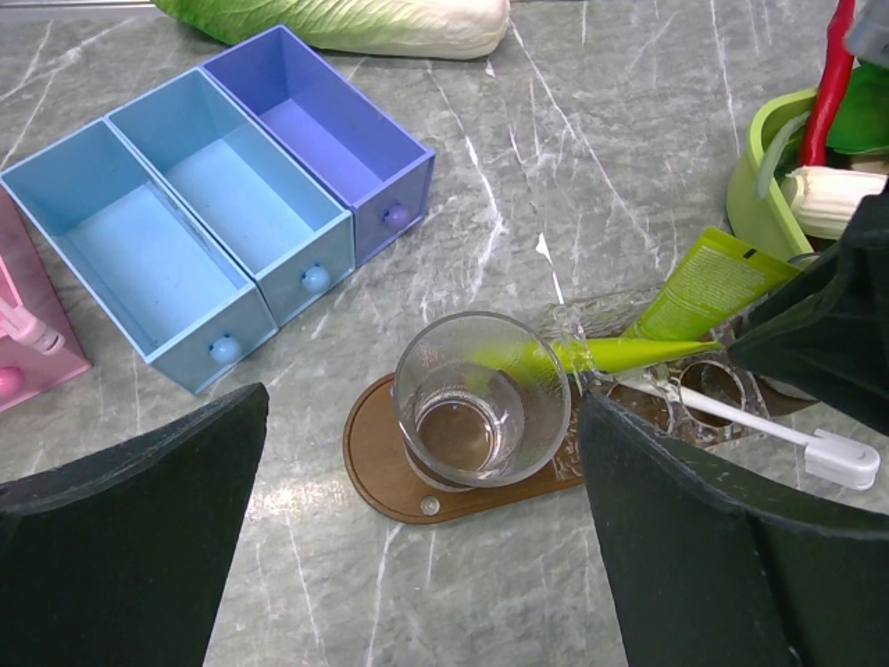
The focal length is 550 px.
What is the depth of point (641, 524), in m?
0.10
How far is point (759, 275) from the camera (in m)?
0.26
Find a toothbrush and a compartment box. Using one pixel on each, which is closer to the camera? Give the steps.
Toothbrush: pixel (848, 462), depth ≈ 24.9 cm
Compartment box: pixel (331, 128), depth ≈ 45.4 cm
Depths: 24.9 < 45.4
Closer to the camera: toothbrush
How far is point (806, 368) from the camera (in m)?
0.23
